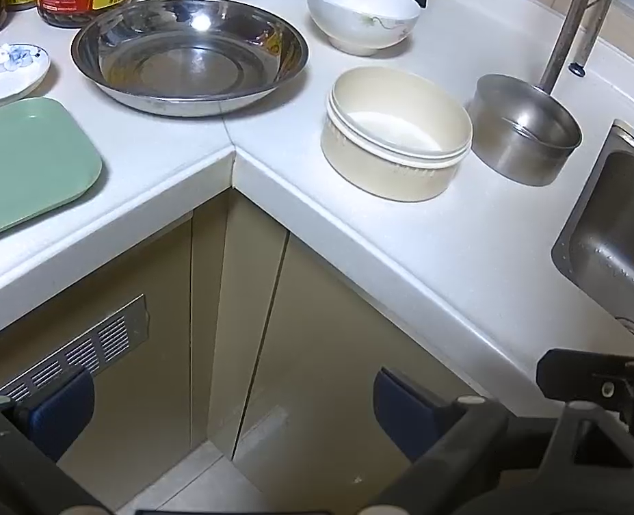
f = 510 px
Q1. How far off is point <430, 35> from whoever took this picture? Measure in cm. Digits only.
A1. 61.7

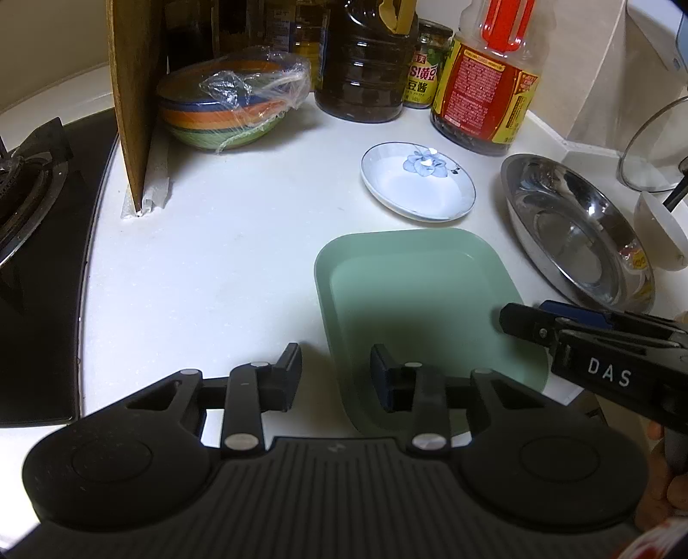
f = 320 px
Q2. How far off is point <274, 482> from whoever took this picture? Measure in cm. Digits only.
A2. 4.8

